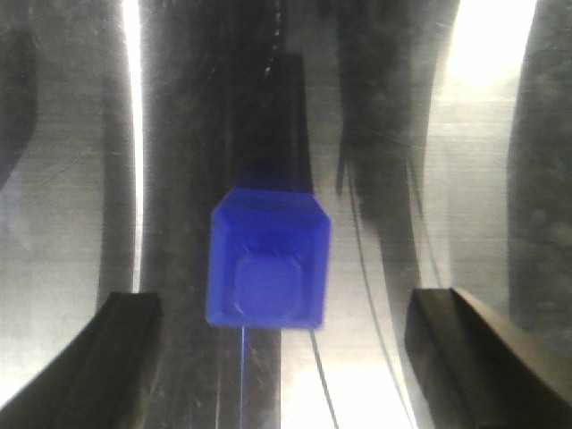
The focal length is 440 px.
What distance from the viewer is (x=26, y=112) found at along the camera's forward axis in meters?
0.222

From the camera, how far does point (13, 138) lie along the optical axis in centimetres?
22.3

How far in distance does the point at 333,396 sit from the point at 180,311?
0.095 meters

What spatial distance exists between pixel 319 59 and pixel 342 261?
105 mm

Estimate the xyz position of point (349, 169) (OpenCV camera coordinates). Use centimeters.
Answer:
(3.3, -1.6, 23.1)

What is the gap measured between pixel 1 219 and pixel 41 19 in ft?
0.337

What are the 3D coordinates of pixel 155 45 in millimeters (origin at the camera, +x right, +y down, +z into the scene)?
(-65, -77, 222)

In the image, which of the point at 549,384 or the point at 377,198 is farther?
the point at 377,198

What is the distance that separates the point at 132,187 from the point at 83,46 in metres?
0.073

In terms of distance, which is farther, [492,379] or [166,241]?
[166,241]

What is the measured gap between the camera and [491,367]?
8.3cm

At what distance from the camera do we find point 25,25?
21.9cm

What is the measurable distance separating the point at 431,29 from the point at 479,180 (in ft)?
0.267

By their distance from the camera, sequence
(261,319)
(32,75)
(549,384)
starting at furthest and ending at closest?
(32,75), (261,319), (549,384)

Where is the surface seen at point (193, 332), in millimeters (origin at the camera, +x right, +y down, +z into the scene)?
(-49, 71, 235)

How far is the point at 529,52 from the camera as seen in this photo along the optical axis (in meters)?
0.228

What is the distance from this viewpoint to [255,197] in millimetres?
200

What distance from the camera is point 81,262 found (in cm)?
23.2

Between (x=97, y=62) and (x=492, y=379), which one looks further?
(x=97, y=62)

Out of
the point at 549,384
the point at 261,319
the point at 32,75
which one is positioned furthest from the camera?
the point at 32,75

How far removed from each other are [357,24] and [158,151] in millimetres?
120

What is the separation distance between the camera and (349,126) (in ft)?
0.751

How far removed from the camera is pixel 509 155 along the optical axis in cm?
23.2
